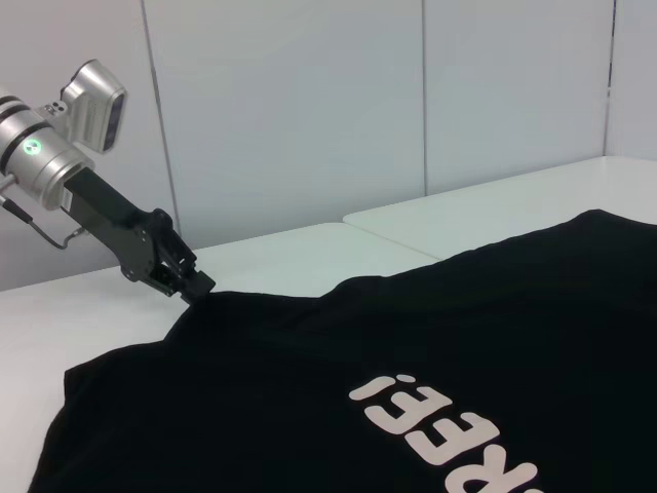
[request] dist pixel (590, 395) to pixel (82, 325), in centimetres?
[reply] approximately 44.3 cm
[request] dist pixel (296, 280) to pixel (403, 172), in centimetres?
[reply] approximately 37.1 cm
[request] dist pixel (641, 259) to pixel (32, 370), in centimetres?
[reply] approximately 57.9 cm
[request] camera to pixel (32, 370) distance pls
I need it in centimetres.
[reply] approximately 50.8 cm
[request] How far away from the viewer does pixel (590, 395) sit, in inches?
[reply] approximately 16.2 in
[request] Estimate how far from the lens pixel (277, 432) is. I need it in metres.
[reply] approximately 0.395 m
